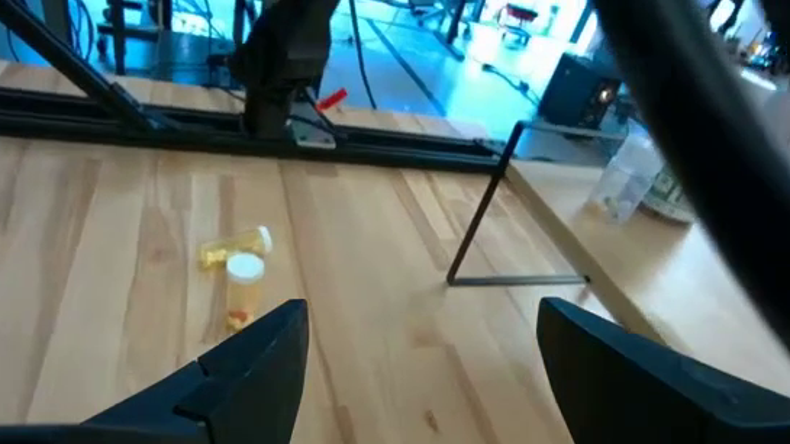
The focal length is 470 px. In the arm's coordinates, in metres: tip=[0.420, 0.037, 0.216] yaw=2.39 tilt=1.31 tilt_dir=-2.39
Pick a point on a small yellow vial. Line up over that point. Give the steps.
Small yellow vial: pixel (242, 269)
Going straight down, the gripper lands: below the picture
Offset right in the picture ≈ -0.083 m
Offset up in the picture ≈ 0.188 m
Picture right, in the arm's axes = (cos(yaw), sin(yaw)) = (cos(2.39), sin(2.39)) = (-0.731, 0.683)
Picture up, in the arm's axes = (-sin(yaw), cos(yaw)) = (-0.683, -0.731)
Move = offset right × picture right + offset up × picture up = -0.083 × (-0.731, 0.683) + 0.188 × (-0.683, -0.731) = (-0.068, -0.194) m
Goal = tip + move = (0.420, 0.037) + (-0.068, -0.194) = (0.352, -0.157) m
Length of the move = √((-0.068)² + (-0.194)²) = 0.206 m
Lined up to begin with (within 0.02 m)? 0.206 ≥ 0.02, so no
